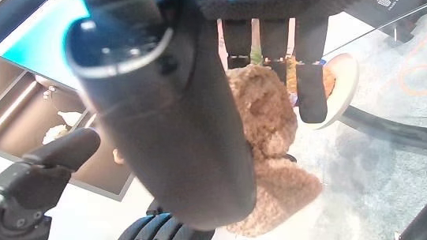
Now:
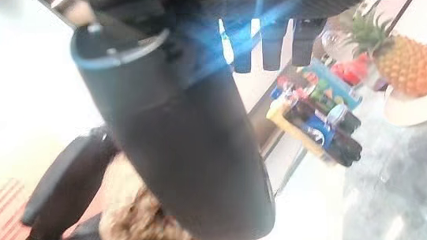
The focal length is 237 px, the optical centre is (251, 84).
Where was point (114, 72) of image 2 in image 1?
moved
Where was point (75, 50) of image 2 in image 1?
on the gripper
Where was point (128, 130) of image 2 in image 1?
on the gripper
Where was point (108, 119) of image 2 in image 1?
on the gripper
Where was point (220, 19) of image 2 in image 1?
on the gripper
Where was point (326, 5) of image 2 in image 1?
on the gripper
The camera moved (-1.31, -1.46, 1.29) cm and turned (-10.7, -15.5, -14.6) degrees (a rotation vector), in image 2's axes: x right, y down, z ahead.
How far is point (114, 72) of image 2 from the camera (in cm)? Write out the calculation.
In image 1: it moved, so can't triangulate
Depth by eye ~ 5.2 cm
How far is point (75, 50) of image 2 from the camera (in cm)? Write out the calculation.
In image 1: it moves with the camera, so can't triangulate
Depth by eye ~ 5.2 cm
